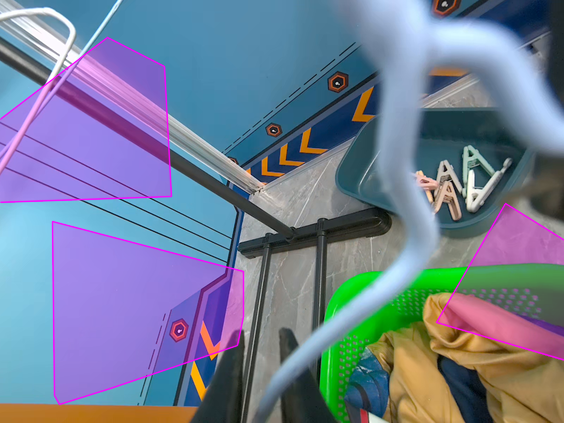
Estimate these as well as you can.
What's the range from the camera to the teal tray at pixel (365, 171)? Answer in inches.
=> approx. 19.6 inches
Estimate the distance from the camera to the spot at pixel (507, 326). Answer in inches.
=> approx. 8.4 inches
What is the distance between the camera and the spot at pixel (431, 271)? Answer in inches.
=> approx. 10.5 inches
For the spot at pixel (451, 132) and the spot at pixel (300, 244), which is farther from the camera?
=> the spot at pixel (300, 244)
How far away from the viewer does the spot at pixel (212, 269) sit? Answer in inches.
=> approx. 26.1 inches
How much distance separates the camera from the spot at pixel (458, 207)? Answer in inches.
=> approx. 14.0 inches
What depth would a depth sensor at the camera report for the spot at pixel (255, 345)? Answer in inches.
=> approx. 19.3 inches
